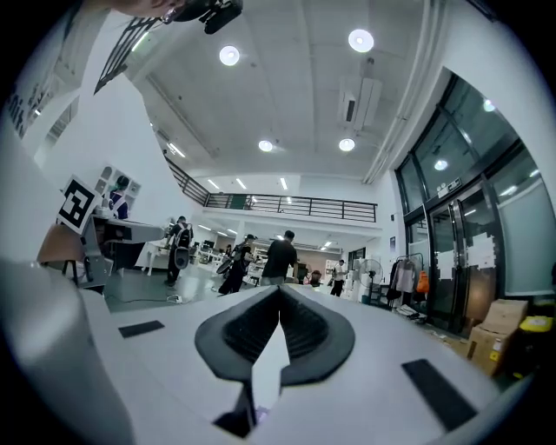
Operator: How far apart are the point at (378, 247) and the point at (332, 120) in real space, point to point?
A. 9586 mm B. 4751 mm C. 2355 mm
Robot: B.
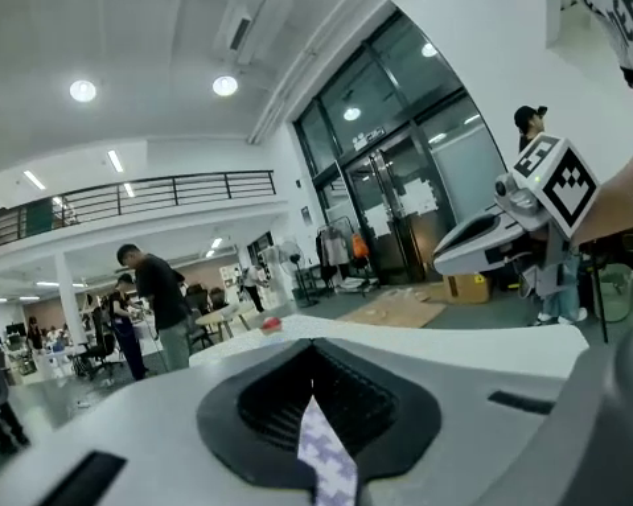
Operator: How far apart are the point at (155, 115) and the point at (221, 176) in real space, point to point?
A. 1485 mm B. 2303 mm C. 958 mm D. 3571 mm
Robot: B.
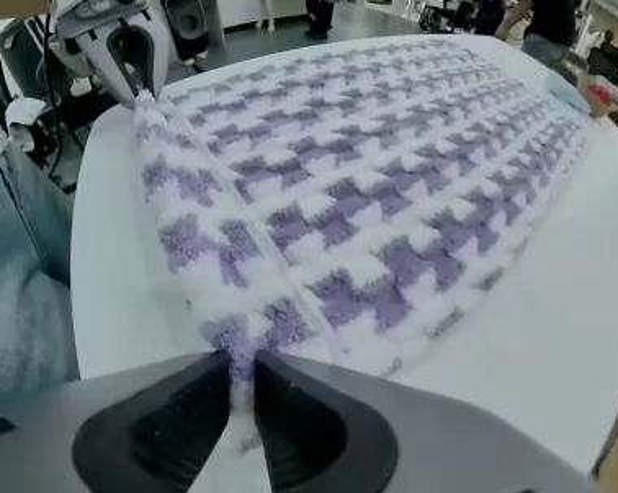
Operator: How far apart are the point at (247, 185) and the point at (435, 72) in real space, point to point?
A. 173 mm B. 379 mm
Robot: B.
